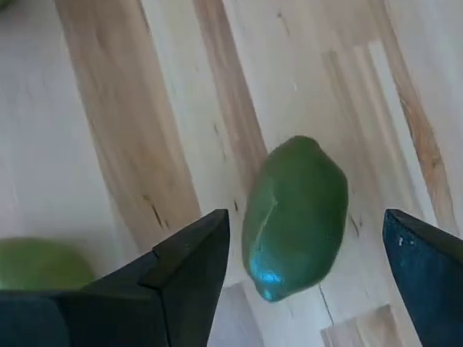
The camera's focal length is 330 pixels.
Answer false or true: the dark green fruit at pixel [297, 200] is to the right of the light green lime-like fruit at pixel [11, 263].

true

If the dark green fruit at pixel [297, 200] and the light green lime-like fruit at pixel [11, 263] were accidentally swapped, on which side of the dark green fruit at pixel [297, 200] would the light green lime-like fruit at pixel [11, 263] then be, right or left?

right

